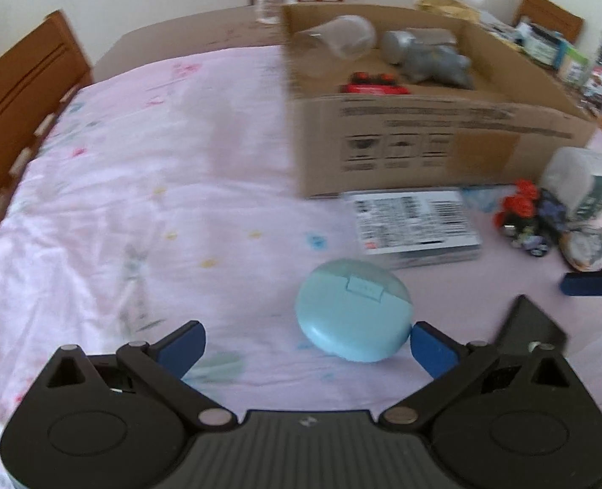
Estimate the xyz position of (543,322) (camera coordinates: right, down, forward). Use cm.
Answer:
(14.5, 4.6, 14.4)

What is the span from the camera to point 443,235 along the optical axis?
0.178 meters

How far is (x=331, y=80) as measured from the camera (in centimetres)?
27.1

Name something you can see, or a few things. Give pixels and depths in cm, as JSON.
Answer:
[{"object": "pale blue round case", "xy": [352, 310], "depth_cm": 13.2}]

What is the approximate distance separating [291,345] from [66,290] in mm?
151

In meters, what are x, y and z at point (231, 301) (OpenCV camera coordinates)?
(-0.038, 0.031, 0.166)

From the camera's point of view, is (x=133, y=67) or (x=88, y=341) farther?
(x=133, y=67)

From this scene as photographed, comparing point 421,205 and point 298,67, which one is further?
point 298,67

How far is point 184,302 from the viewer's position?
0.538 ft

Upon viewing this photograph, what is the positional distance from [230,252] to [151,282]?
0.051m

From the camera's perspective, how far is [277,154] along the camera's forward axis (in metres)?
0.228

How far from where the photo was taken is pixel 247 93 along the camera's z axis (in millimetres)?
279

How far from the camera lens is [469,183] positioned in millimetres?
205

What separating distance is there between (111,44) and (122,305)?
4.502ft

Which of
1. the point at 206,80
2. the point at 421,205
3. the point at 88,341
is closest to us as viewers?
the point at 88,341

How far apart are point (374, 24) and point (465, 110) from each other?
0.242 metres

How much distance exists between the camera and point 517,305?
0.497ft

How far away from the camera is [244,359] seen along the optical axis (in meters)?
0.149
